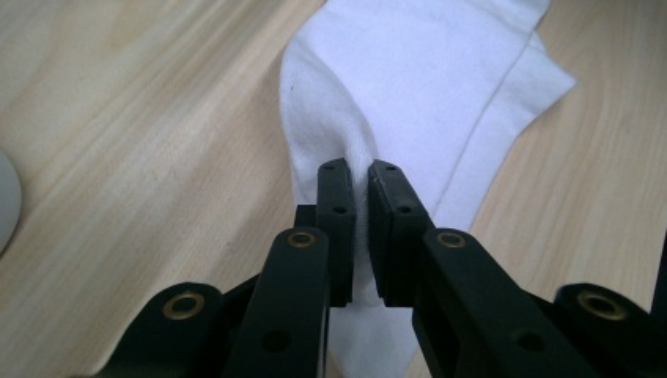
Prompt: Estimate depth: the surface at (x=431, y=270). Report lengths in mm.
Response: 67 millimeters

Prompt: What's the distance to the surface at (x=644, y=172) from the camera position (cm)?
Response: 16.2 centimeters

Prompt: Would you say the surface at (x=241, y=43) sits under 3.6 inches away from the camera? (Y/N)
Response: N

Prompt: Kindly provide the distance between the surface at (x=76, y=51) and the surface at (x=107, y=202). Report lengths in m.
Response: 0.060 meters

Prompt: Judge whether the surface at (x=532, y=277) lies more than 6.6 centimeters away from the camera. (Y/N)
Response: Y

